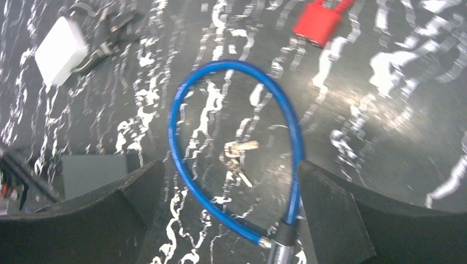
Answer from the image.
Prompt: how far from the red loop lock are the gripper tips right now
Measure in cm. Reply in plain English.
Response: 17.5 cm.

